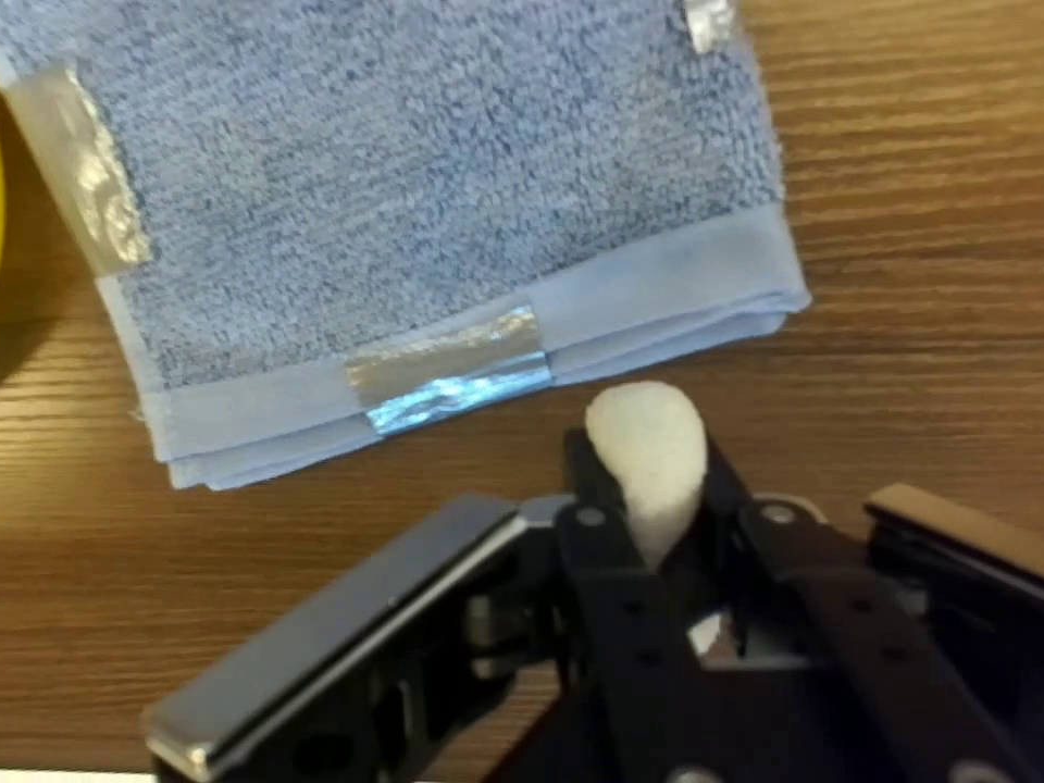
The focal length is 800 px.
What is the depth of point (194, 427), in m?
0.21
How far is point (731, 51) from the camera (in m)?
0.17
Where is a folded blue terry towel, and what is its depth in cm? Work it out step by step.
Position in the image: (411, 185)
Edges: (80, 247), (753, 51)
Span in the image = sqrt((753 - 80)^2 + (247 - 51)^2) = 701 px
True span ≈ 16.8 cm
Depth = focal length * true span / span in the image = 800 * 16.8 / 701 = 19.2 cm
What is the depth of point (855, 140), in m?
0.20
